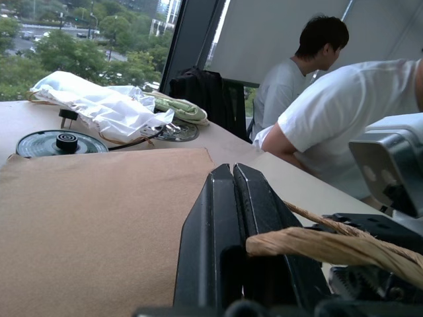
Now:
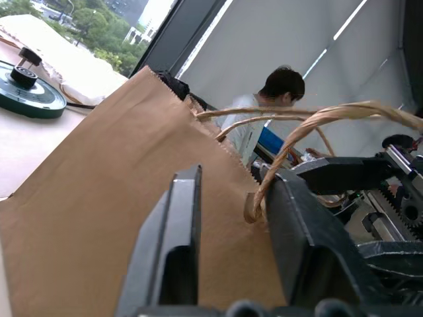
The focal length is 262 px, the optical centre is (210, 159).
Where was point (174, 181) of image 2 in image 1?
on the gripper
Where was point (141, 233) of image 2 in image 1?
on the gripper
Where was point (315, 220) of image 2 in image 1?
on the gripper
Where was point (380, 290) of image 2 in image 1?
on the gripper
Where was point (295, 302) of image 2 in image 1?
on the gripper
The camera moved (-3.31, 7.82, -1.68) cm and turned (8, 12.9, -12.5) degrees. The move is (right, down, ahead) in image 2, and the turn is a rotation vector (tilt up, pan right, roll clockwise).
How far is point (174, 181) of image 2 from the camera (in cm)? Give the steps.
Match in image 1: it moves with the camera, so can't triangulate
Depth: about 8.2 cm
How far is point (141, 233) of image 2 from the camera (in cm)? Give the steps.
Match in image 1: it moves with the camera, so can't triangulate
Depth: about 6.7 cm
